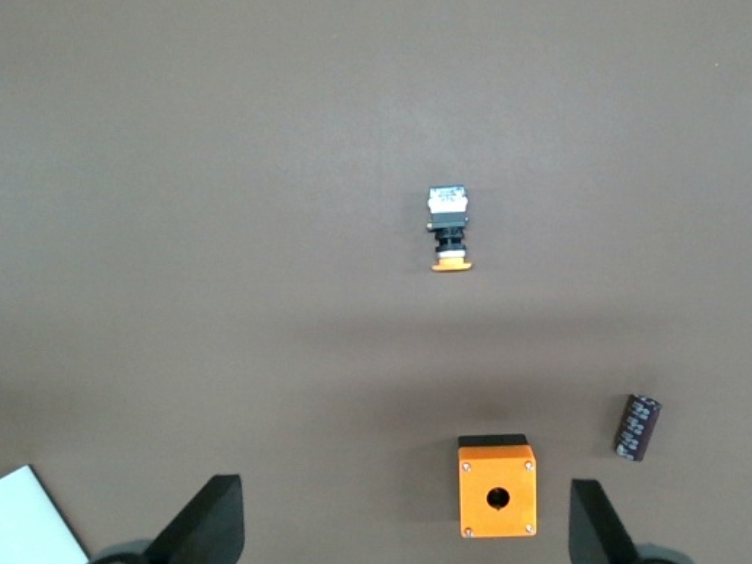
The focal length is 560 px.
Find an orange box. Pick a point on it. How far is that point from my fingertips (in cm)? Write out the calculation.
Where the fingertips would meet: at (411, 493), depth ≈ 16.4 cm
Orange box: at (497, 469), depth ≈ 52.6 cm
Ahead = object depth - fingertip depth = 52.6 - 16.4 = 36.2 cm
Right of the fingertips ≈ 5.7 cm
Down from the fingertips ≈ 10.9 cm
Distance = √(ahead² + right² + down²) = √(36.2² + 5.7² + 10.9²) = 38.2 cm
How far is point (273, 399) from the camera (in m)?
0.581
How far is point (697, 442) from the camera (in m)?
0.588
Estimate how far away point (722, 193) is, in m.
0.558
